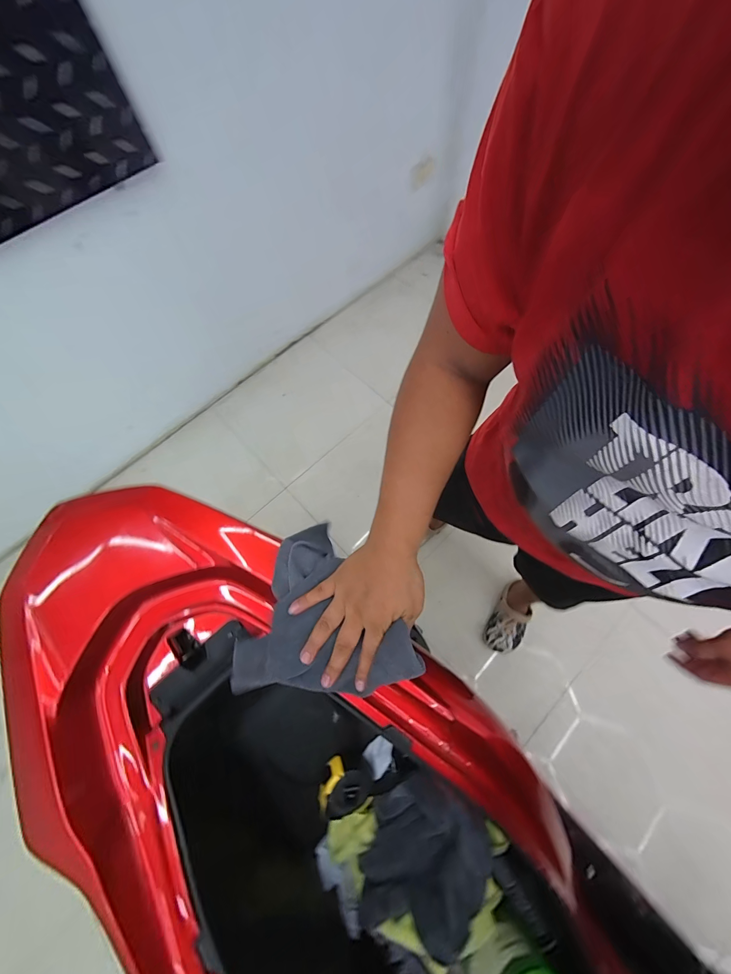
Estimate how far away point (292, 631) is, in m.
0.353
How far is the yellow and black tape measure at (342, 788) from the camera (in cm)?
51.5
